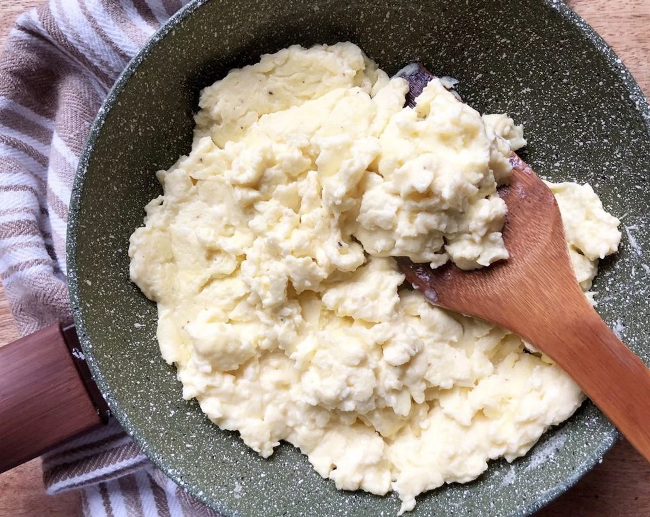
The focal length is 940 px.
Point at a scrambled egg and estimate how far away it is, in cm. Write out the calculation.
Location: (336, 277)
Edge pixels: (219, 82), (484, 468)
Span in pixels = sqrt((484 - 219)**2 + (468 - 82)**2) = 468 px
Real span ~ 18.5 cm
Distance from the camera = focal length * real span / span in pixels = 940 * 18.5 / 468 = 37.2 cm
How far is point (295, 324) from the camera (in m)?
0.367
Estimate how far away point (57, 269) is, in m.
0.414
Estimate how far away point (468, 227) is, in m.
0.352
